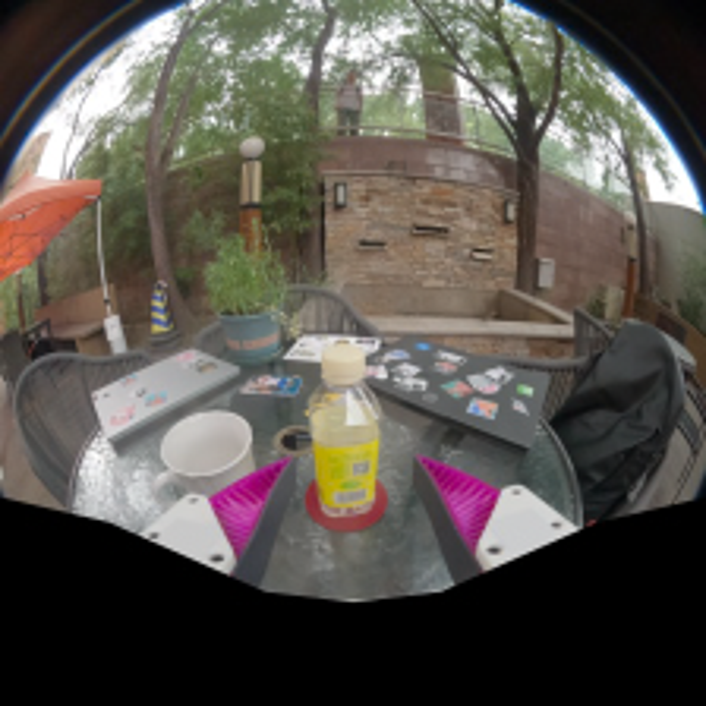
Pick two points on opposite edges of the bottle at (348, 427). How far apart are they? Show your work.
Real span ~ 5.4 cm
Edges: (309, 433), (375, 424)
Span in pixels = sqrt((375 - 309)**2 + (433 - 424)**2) = 67 px
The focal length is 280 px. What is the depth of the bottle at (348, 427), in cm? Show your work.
Distance = focal length * real span / span in pixels = 280 * 5.4 / 67 = 22.6 cm
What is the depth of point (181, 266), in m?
2.767
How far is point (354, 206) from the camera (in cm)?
288.8
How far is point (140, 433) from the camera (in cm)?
32.3
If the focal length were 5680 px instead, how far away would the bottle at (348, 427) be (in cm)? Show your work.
Distance = focal length * real span / span in pixels = 5680 * 5.4 / 67 = 457.8 cm
